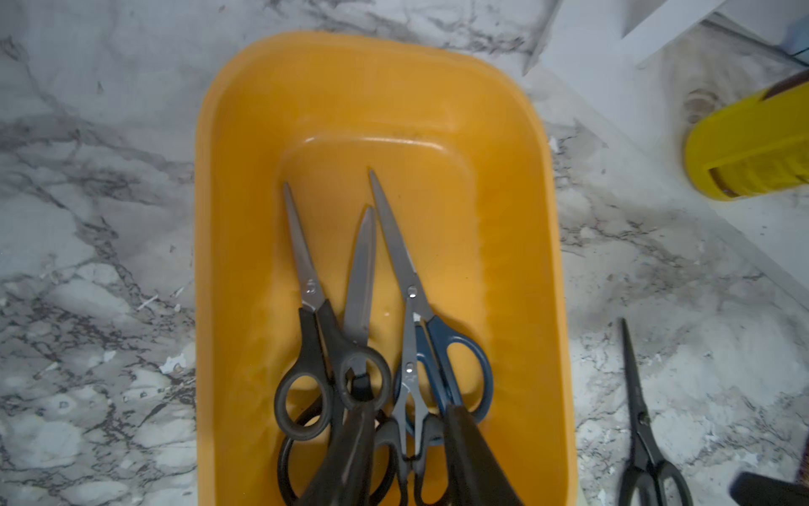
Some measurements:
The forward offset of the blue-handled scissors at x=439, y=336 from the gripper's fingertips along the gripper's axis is 7.9 cm.
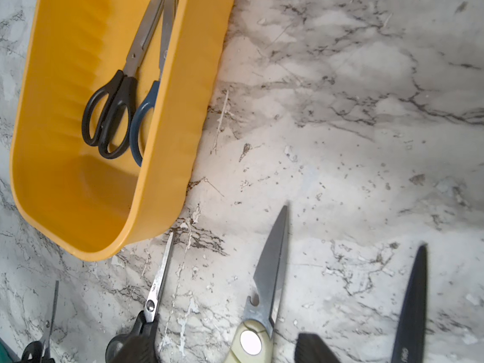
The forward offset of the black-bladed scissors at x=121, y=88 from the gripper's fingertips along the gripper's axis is 19.4 cm.
